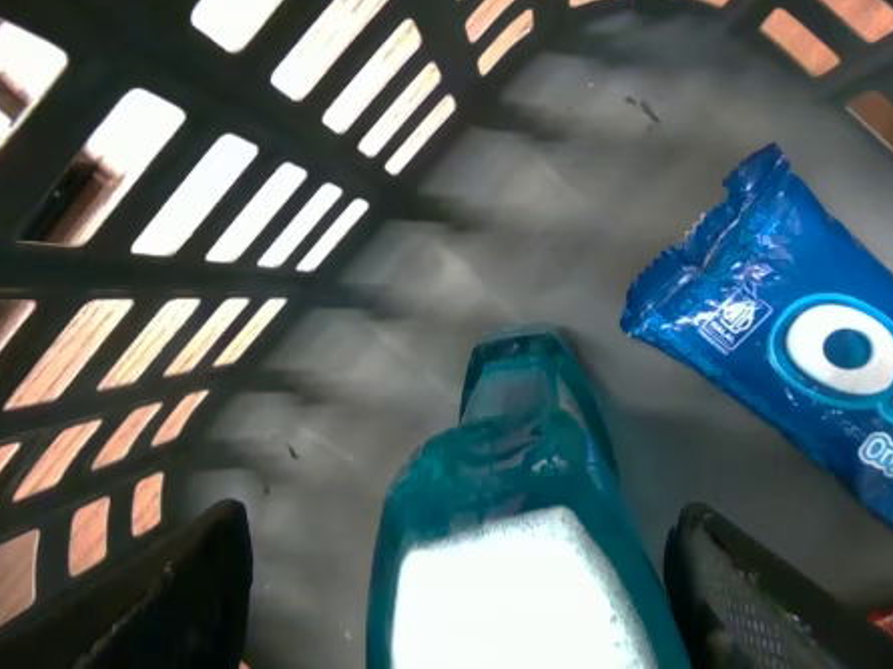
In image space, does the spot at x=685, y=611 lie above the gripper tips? No.
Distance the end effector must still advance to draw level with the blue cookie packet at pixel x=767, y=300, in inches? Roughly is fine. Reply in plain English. Looks like 3 inches.
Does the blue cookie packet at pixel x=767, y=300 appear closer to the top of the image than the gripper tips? Yes.
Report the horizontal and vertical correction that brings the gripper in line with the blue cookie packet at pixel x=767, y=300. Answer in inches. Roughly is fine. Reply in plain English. Slide 3 inches to the right and 0 inches up.
